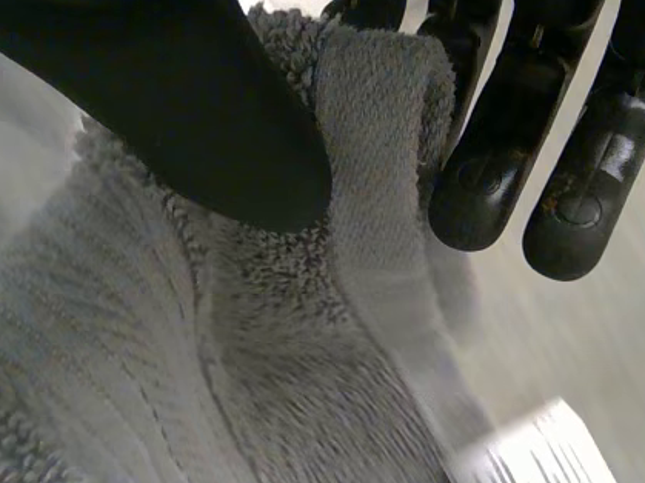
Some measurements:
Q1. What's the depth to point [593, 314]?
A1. The depth is 56 centimeters.

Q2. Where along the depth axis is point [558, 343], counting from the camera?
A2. That's 57 centimeters.

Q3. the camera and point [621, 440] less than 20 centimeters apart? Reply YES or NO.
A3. NO.

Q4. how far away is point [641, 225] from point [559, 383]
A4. Looks like 18 centimeters.

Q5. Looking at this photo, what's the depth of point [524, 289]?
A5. I'd estimate 61 centimeters.

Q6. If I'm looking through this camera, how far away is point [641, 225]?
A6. I'd estimate 57 centimeters.

